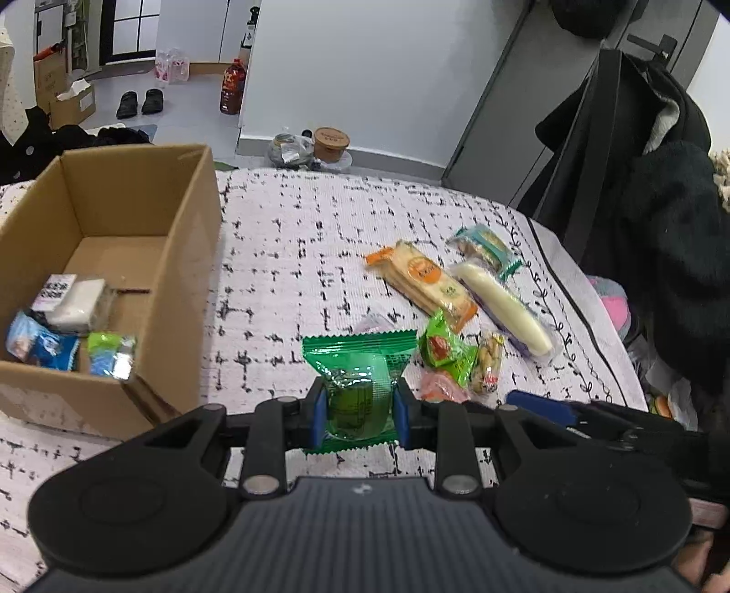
dist the patterned bedspread at x=297, y=256 to the spot at x=466, y=112:
1305 mm.
camera distance difference the lidded tub at x=331, y=142 vs the open cardboard box at x=137, y=192:
889 mm.
extra depth of the patterned bedspread at x=297, y=256 over the green snack packet at x=361, y=365:
168 mm.
lens-to-spot at x=466, y=112 distance:
1230 mm.
the green snack packet at x=361, y=365 / the lidded tub at x=331, y=142 distance:
1166 mm.
